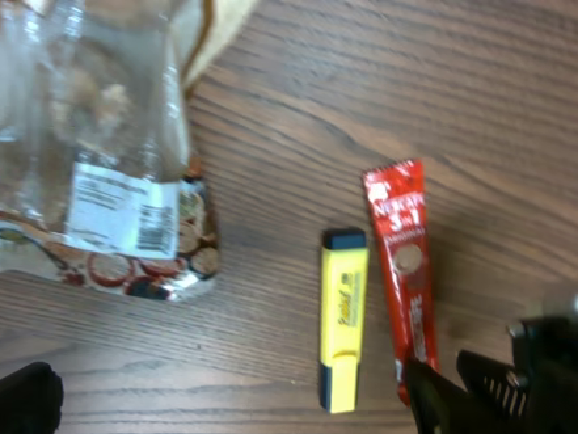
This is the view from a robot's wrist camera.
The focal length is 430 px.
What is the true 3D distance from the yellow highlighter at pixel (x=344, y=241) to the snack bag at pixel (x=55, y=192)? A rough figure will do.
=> It comes to 6 in.
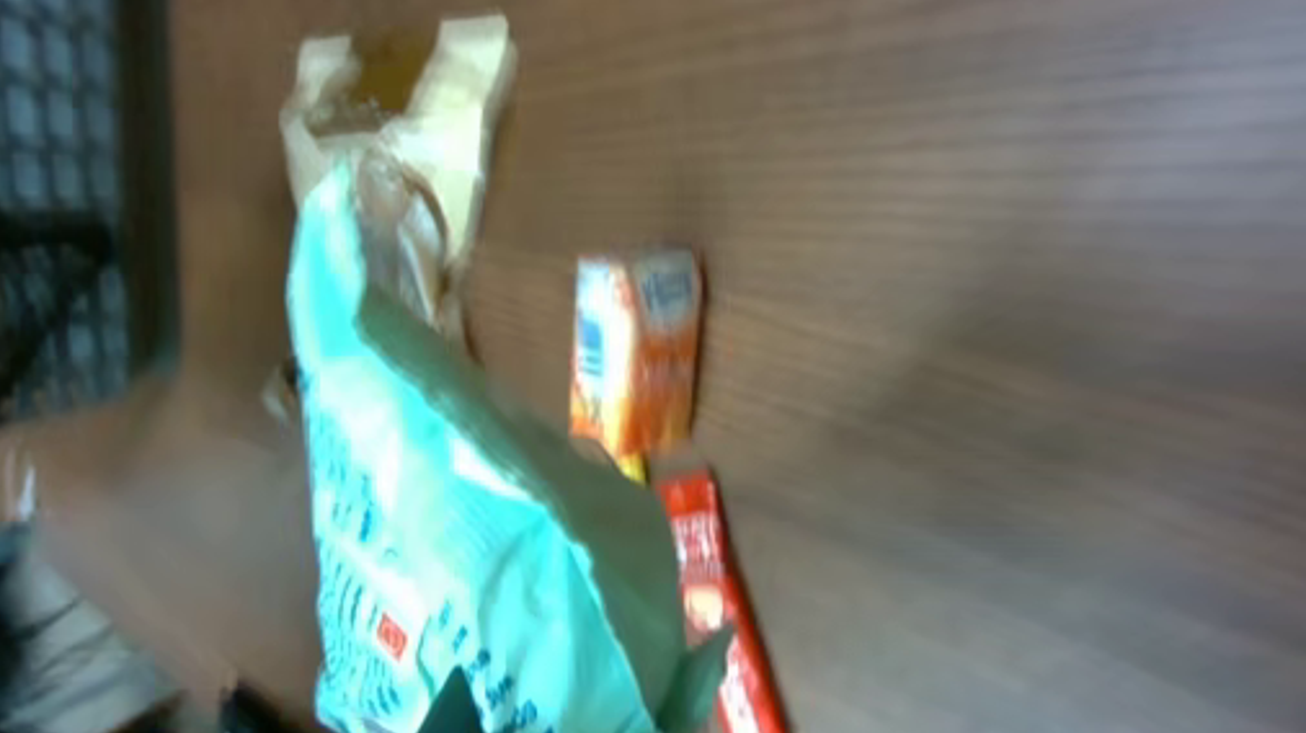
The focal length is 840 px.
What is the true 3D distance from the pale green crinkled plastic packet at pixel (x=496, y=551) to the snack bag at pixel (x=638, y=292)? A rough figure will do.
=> It comes to 9 in.
